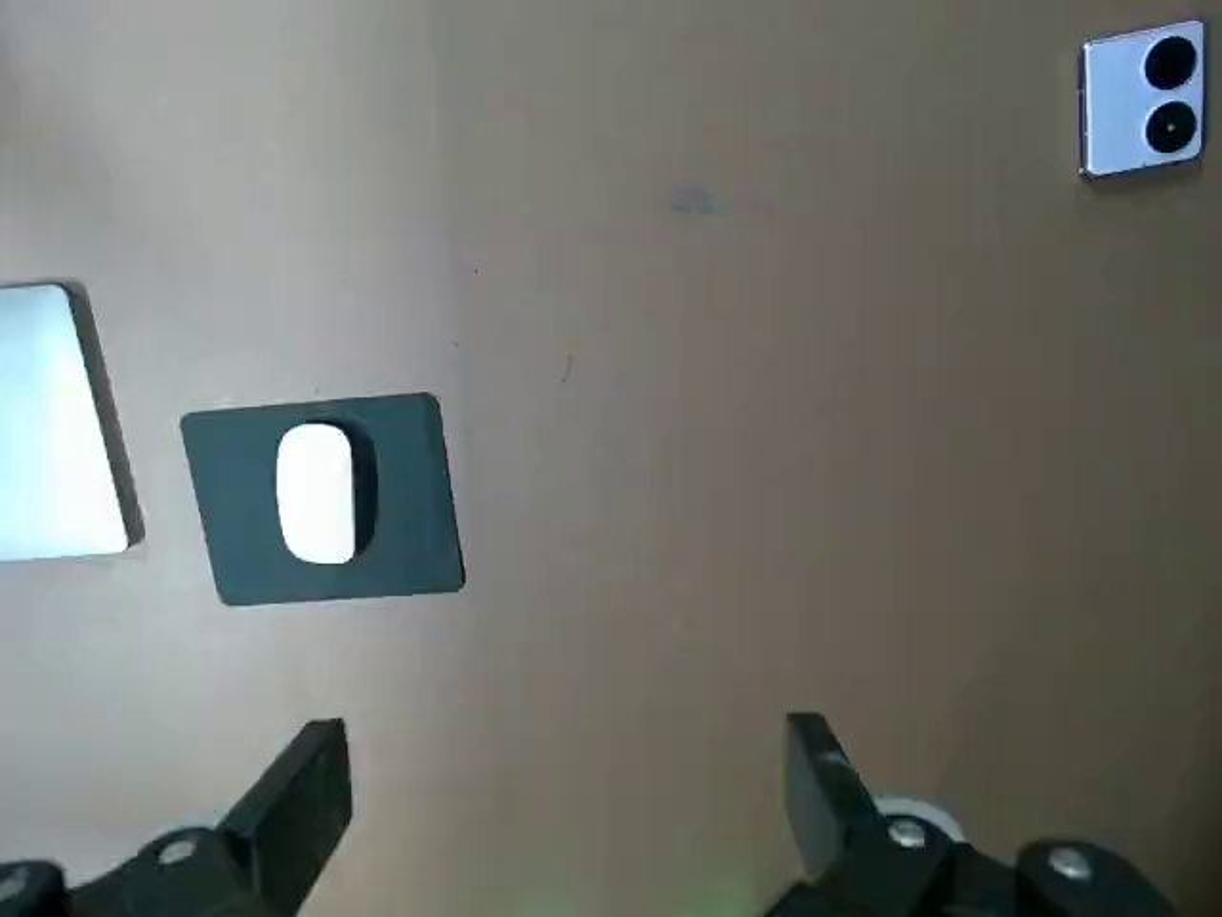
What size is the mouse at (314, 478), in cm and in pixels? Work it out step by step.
Physical span ≈ 11.0 cm
Edge pixels: (312, 422), (318, 562)
Span in pixels = sqrt((318 - 312)^2 + (562 - 422)^2) = 140 px
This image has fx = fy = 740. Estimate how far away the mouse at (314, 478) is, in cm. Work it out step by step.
Distance from the camera = focal length * physical span / span in pixels = 740 * 11.0 / 140 = 58.1 cm
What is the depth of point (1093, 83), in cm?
49.3
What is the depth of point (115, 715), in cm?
64.2
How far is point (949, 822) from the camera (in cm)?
63.2
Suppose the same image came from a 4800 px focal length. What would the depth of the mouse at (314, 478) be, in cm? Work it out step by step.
Distance from the camera = focal length * physical span / span in pixels = 4800 * 11.0 / 140 = 377.1 cm
